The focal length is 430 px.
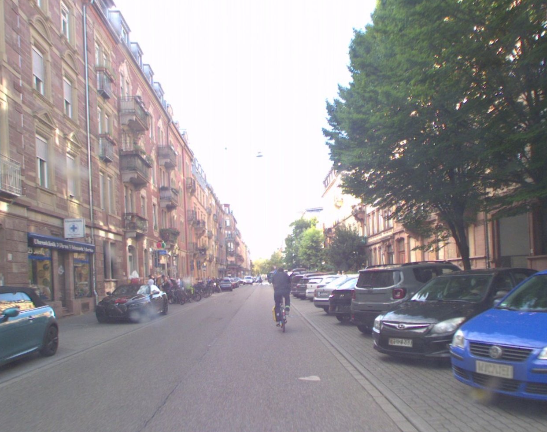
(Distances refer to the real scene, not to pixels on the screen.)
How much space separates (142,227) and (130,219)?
2.76ft

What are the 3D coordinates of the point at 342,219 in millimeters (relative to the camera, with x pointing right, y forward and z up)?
(9755, 62788, -850)

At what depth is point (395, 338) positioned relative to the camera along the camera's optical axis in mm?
6906

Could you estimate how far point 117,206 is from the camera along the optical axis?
950 inches

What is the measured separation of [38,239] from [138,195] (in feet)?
46.1

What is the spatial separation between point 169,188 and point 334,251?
20.2 meters

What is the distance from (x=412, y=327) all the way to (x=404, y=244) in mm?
31518

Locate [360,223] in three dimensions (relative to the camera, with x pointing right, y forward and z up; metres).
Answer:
(9.97, 51.16, -1.03)

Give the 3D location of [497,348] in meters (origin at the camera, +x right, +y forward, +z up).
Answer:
(2.33, 4.44, -1.39)

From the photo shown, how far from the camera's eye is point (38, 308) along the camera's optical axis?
8207 millimetres

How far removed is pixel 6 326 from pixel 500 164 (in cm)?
1281

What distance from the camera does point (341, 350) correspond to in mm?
8497

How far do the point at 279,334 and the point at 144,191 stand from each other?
21864 mm

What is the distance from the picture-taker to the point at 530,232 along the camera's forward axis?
1916 centimetres

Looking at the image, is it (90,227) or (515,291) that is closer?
(515,291)

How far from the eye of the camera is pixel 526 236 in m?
22.1

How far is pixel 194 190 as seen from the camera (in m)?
48.6

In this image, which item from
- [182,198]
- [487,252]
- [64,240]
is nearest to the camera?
[64,240]

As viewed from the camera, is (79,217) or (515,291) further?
(79,217)

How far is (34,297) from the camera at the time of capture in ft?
26.6

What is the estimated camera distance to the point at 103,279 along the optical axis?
68.7ft

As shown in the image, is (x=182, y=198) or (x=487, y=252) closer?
(x=487, y=252)

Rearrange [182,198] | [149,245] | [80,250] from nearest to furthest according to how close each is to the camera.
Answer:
[80,250] < [149,245] < [182,198]
